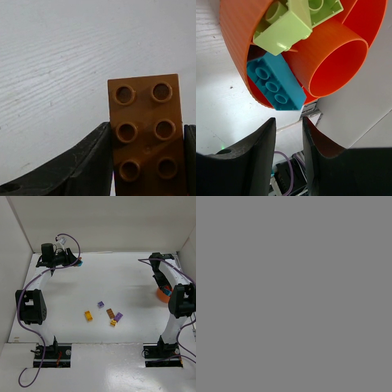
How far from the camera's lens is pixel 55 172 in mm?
91

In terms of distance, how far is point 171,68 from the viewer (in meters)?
0.42

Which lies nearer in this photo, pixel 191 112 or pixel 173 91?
pixel 173 91

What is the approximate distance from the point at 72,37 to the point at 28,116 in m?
0.10

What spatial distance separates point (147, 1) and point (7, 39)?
19.9 cm

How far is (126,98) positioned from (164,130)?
0.075ft

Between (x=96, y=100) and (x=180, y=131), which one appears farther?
(x=96, y=100)

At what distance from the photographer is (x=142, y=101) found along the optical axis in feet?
0.46

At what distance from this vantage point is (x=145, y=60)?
40.6 cm

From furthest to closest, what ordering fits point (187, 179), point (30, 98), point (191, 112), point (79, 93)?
point (191, 112) > point (79, 93) > point (30, 98) > point (187, 179)

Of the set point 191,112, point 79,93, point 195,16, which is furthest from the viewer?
point 195,16

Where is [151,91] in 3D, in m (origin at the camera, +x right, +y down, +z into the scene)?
(0.024, -0.003, 0.135)

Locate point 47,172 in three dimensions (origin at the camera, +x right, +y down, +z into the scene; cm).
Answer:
(-1.4, 2.1, 9.2)

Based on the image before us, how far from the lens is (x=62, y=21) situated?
36.6 centimetres

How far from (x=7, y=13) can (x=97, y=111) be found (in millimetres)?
140

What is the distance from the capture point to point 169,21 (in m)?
0.44

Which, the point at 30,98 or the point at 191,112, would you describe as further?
the point at 191,112

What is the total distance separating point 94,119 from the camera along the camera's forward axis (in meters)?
0.36

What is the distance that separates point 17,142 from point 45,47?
104 mm

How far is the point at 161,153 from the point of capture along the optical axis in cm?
13.6

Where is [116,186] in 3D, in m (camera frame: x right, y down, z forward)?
(0.008, 0.040, 0.140)

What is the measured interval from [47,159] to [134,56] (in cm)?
16.7

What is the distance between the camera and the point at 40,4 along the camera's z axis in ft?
1.18
